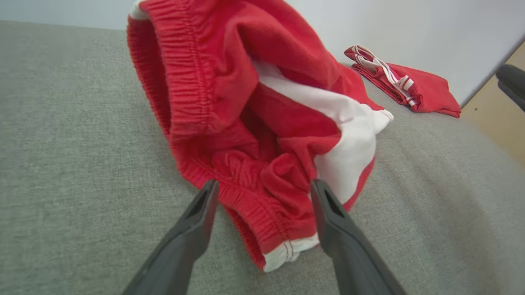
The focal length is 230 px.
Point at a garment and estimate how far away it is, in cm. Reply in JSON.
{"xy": [271, 119], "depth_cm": 15.3}
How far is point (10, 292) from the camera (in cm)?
9.3
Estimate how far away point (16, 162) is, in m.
0.126
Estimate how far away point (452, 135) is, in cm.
41.1
